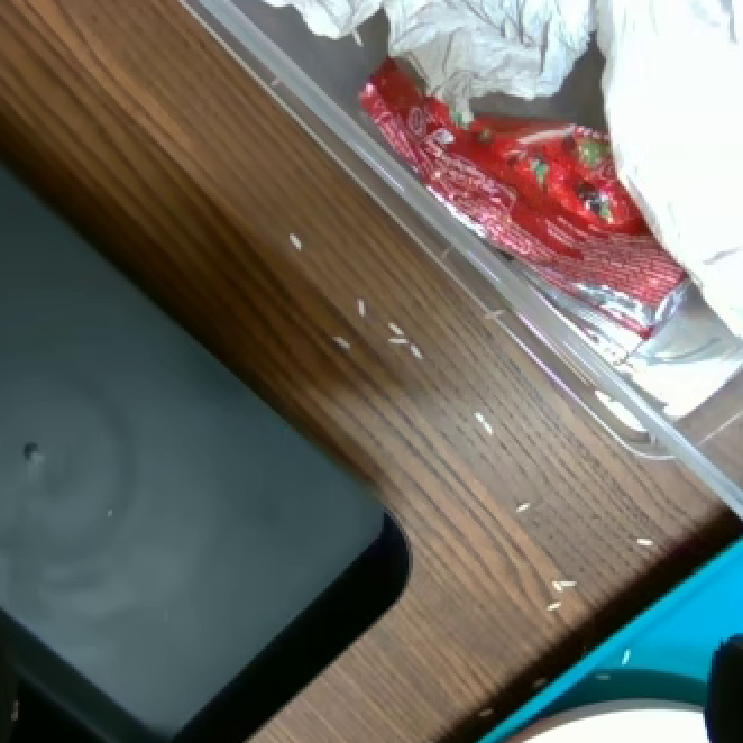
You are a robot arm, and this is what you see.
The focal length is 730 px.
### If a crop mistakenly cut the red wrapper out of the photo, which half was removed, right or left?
right

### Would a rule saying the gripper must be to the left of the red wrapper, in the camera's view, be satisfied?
yes

